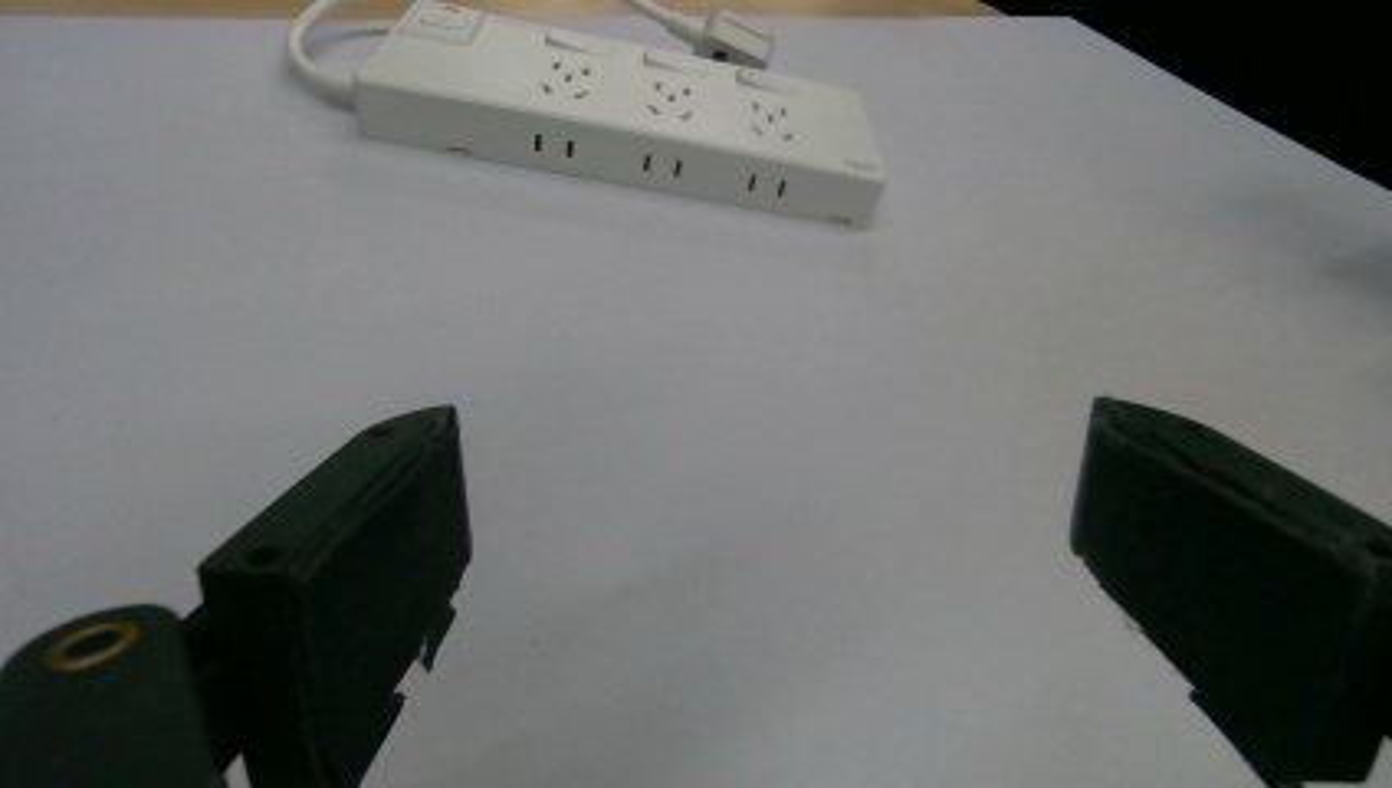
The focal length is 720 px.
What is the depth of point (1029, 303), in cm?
29.8
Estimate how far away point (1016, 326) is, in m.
0.285
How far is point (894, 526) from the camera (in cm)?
20.4
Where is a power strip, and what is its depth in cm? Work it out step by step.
Position in the image: (500, 90)
Opposite edges: (365, 62), (878, 159)
Size in pixels = √((878 - 365)² + (159 - 62)²) = 522 px
Physical size ≈ 21.1 cm
Distance = focal length · physical size / size in pixels = 720 · 21.1 / 522 = 29.1 cm
